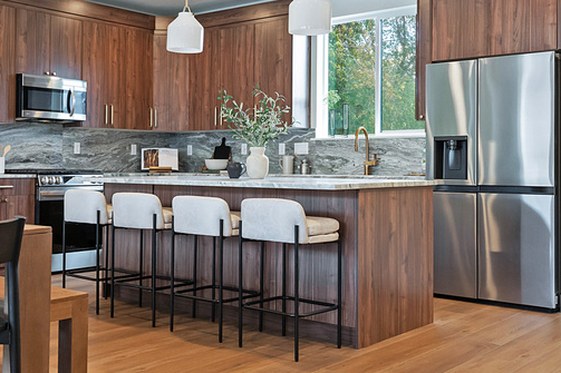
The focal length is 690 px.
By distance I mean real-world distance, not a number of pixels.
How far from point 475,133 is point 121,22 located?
3559mm

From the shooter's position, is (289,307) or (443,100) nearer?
(289,307)

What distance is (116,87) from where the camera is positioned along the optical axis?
6552 millimetres

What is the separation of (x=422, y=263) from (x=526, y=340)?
2.24 feet

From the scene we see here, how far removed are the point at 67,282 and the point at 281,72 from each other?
2683 millimetres

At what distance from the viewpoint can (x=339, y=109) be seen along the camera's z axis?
641cm

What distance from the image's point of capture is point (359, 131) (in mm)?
6140

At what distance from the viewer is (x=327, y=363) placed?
130 inches

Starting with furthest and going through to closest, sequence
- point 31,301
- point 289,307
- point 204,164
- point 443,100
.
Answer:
point 204,164 > point 443,100 > point 289,307 > point 31,301

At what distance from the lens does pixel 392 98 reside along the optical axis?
239 inches

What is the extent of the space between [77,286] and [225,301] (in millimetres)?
1931

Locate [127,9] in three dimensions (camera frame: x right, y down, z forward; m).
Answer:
(-1.59, -1.84, 6.95)

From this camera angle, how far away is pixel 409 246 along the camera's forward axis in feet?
13.3

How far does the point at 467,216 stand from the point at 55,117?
11.5ft

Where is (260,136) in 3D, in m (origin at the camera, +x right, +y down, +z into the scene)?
(-0.14, -0.33, 4.50)

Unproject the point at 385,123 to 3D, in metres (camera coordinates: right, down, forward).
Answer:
(0.90, -0.56, 6.11)

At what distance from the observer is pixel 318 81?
21.4ft

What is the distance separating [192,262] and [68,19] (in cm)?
303

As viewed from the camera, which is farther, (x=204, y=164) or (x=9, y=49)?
(x=204, y=164)

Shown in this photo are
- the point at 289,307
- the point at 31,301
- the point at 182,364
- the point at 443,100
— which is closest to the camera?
the point at 31,301

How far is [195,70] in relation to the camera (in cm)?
695

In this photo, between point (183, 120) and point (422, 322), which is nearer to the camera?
point (422, 322)

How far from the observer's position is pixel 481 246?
491cm
